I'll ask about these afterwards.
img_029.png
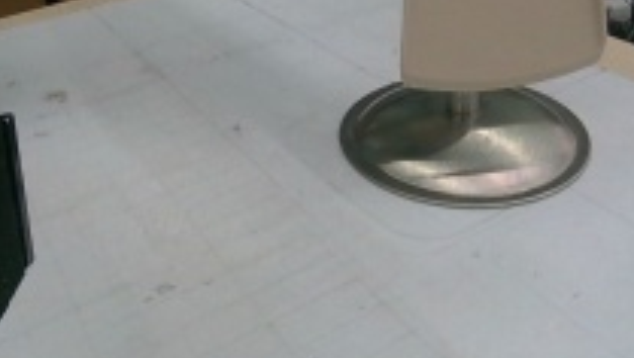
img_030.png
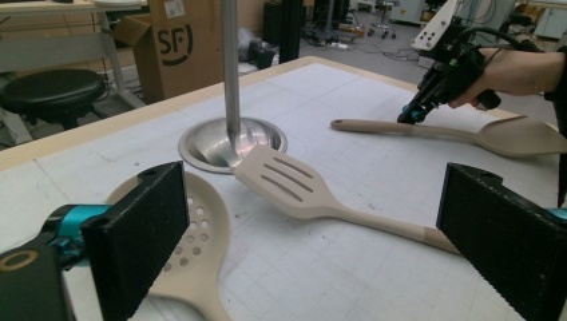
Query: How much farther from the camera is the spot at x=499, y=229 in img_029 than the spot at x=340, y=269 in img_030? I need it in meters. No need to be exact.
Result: 0.09 metres
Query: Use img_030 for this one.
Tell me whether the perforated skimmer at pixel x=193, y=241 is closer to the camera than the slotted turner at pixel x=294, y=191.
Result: Yep
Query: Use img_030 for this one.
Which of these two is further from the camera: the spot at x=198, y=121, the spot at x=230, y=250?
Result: The spot at x=198, y=121
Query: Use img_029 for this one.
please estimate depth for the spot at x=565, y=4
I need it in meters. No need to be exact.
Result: 0.31 metres
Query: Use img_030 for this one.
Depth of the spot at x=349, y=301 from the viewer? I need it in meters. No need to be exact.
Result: 0.23 metres
